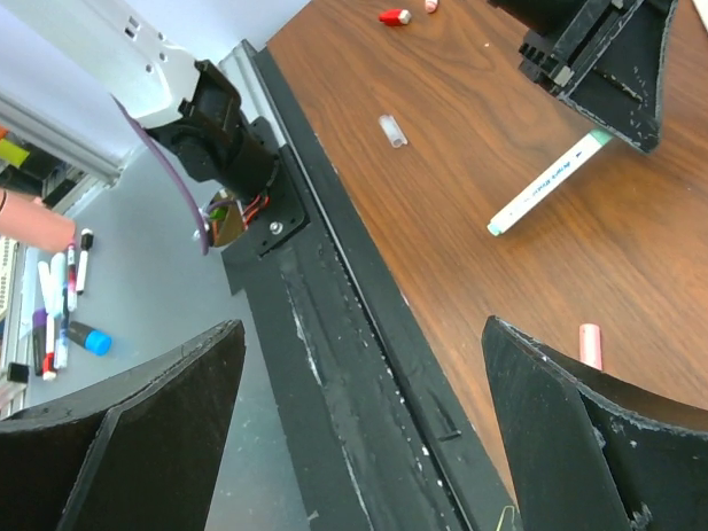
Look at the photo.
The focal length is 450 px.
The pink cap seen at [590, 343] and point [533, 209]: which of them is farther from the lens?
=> point [533, 209]
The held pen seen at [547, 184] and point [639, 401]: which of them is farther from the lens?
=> held pen seen at [547, 184]
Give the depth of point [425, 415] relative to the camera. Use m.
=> 0.333
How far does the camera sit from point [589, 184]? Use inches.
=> 13.1
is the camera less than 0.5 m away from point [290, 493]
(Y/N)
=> Y.
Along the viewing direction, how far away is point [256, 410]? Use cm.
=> 41.2
